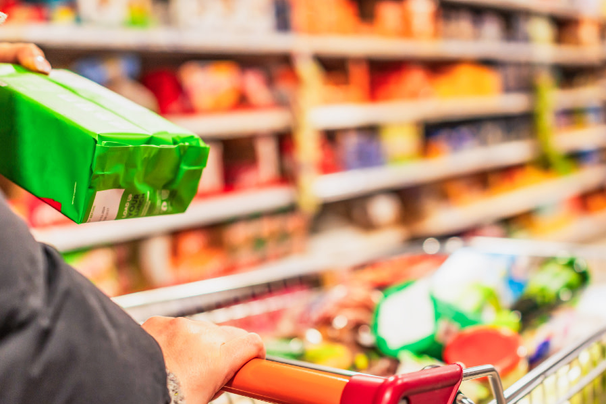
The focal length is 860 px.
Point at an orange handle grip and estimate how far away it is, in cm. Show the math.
Location: (289, 386)
Edge pixels: (233, 377), (341, 396)
Span in the image = sqrt((341 - 233)**2 + (396 - 377)**2) = 110 px
Actual span ~ 8.6 cm
Depth = focal length * actual span / span in the image = 860 * 8.6 / 110 = 67.2 cm
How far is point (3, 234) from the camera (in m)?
0.580
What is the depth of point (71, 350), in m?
0.592
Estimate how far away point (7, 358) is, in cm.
57.0
